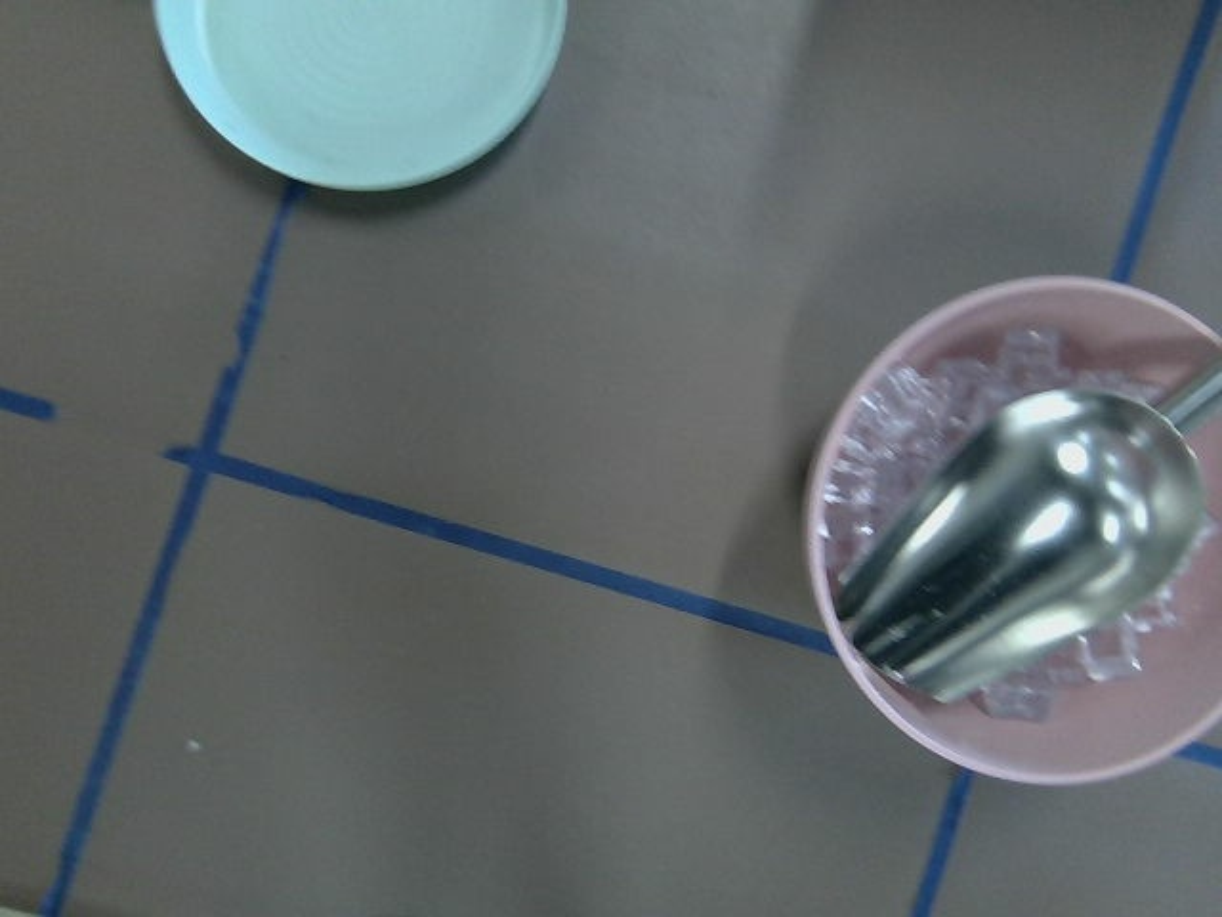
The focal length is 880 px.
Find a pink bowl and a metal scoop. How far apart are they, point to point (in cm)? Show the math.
Pink bowl: pixel (1104, 730), depth ≈ 37.2 cm
Metal scoop: pixel (1066, 511), depth ≈ 35.4 cm
Difference across the image ≈ 9.7 cm
Depth difference = 37.2 - 35.4 = 1.8 cm
Straight-line distance = √(difference across the image² + depth difference²) = √(9.7² + 1.8²) = 9.9 cm
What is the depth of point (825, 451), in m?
0.340
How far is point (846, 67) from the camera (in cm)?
43.8
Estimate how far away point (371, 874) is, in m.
0.421
